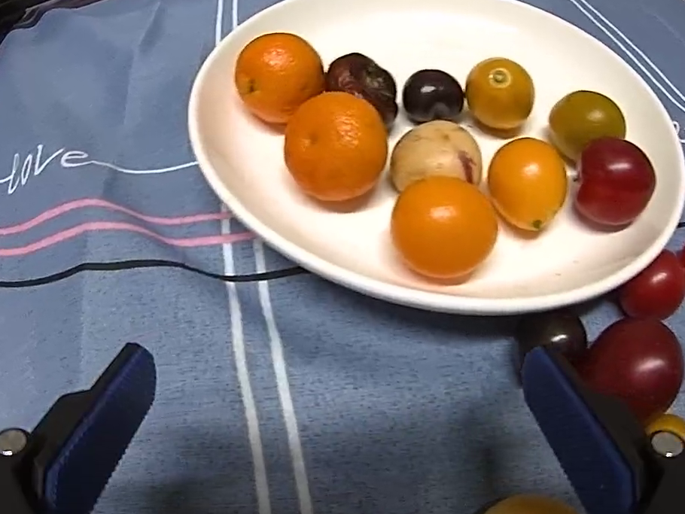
<question>Check this for me: is the orange at <335, 139> narrower than 0.08 meters?
[a] Yes
[b] No</question>
<answer>[a] Yes</answer>
<question>The orange at <335, 139> needs to end up where the white plate at <410, 27> is; how far left/right, up/down and forward/back should it go by the camera's axes?
[a] left 0.05 meters, down 0.10 meters and forward 0.11 meters
[b] left 0.05 meters, up 0.10 meters and forward 0.11 meters
[c] right 0.05 meters, up 0.10 meters and forward 0.11 meters
[d] right 0.05 meters, down 0.10 meters and forward 0.11 meters</question>
<answer>[c] right 0.05 meters, up 0.10 meters and forward 0.11 meters</answer>
